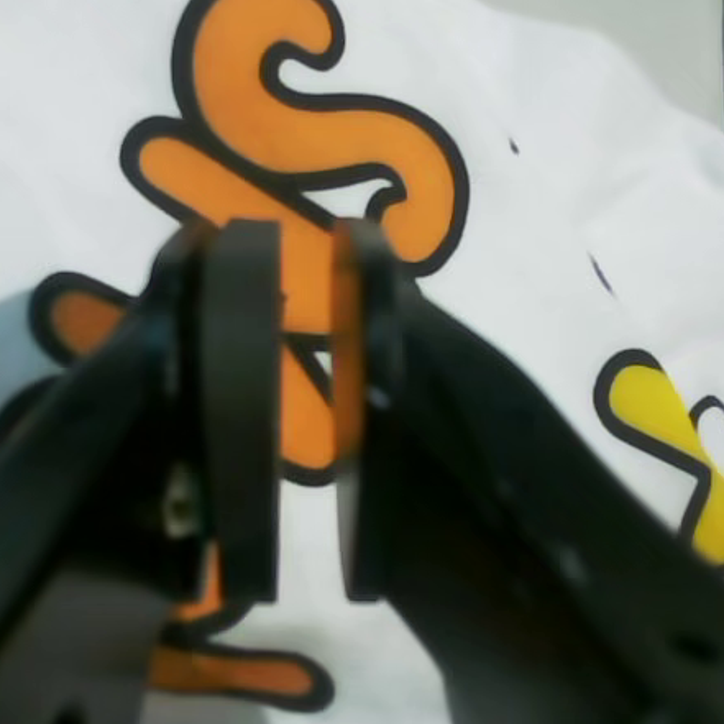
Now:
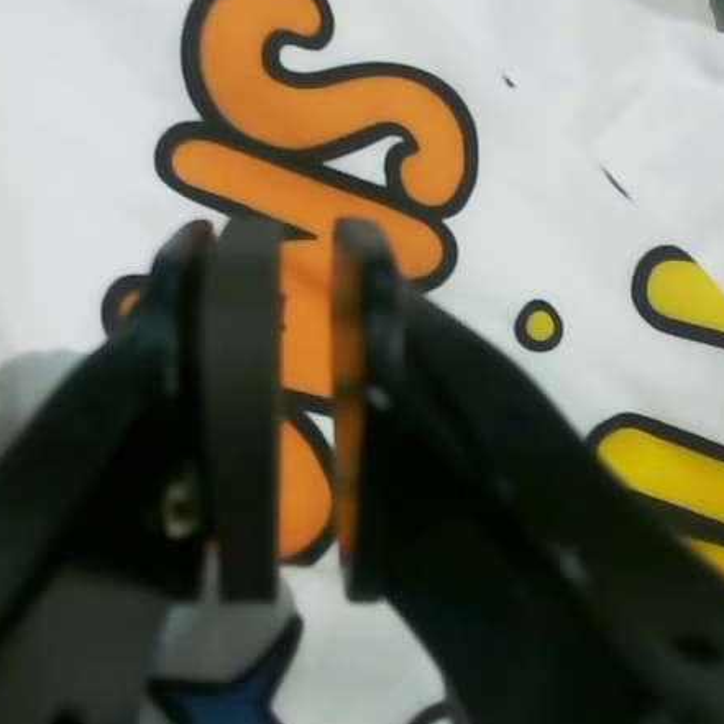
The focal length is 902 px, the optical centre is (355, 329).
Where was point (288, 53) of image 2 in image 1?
[288, 68]
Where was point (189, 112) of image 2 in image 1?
[170, 109]
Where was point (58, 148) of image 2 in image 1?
[16, 116]
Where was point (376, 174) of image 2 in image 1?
[356, 216]
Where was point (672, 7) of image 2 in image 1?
[688, 102]
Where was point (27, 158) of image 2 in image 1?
out of view
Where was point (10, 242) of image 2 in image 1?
out of view
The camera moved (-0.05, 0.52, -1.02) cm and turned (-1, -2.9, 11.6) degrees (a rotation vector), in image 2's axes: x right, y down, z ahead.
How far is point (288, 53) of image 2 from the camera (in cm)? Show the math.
Match in image 1: (288, 68)
Lens distortion: small
With the camera's turn undone = (288, 68) rotated by (1, 2.9, -11.6) degrees = (281, 66)
Parallax in y = 66 − 53 = 13 px
Pixels from centre = 66 − 329 = -263 px
Depth = (focal length × move down − pixels from centre × move ahead) / parallax = (902 × 0.52 − (-263) × (-1.02)) / 13 = (469.04 − 268.26) / 13 = 200.78 / 13 = 15.4 cm
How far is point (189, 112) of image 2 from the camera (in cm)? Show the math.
Match in image 1: (170, 109)
Lens distortion: small
With the camera's turn undone = (170, 109) rotated by (1, 2.9, -11.6) degrees = (175, 132)
Parallax in y = 132 − 112 = 20 px
Pixels from centre = 132 − 329 = -197 px
Depth = (focal length × move down − pixels from centre × move ahead) / parallax = (902 × 0.52 − (-197) × (-1.02)) / 20 = (469.04 − 200.94) / 20 = 268.1 / 20 = 13.4 cm
